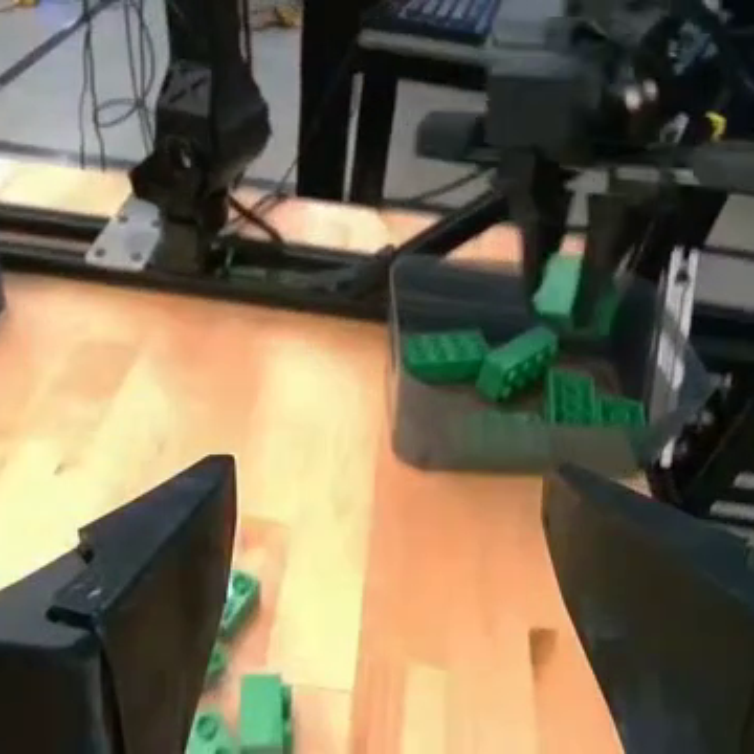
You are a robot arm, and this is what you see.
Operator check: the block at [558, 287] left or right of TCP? Right
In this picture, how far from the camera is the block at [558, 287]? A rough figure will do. ~38 centimetres
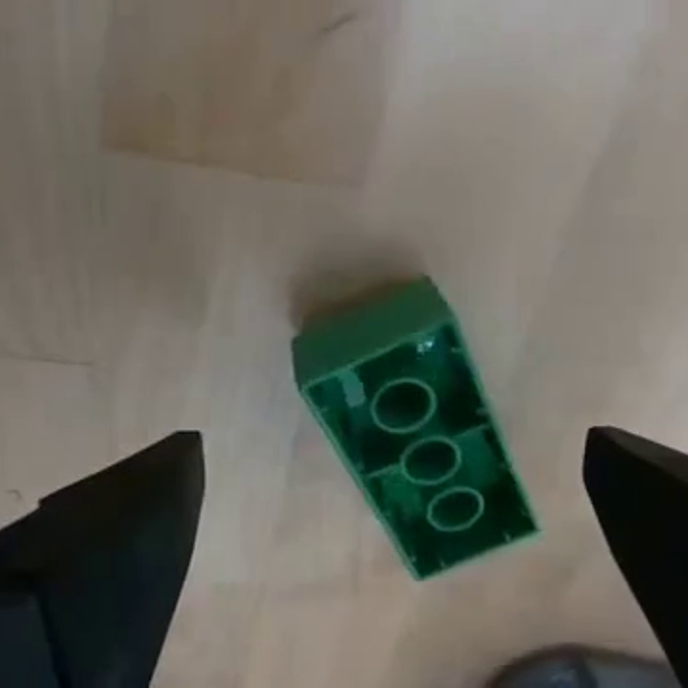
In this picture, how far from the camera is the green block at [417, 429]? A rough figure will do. ~12 centimetres
